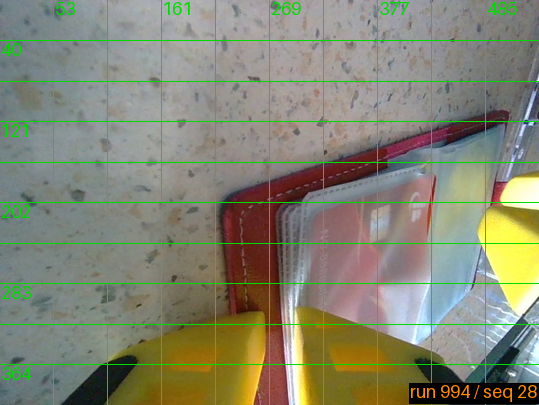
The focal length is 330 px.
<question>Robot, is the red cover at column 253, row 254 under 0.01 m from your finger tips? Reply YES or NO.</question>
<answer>NO</answer>
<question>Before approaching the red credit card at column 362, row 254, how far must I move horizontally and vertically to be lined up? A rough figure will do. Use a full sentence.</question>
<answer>Move 0.03 m right and 0.01 m up to align with the red credit card at column 362, row 254.</answer>
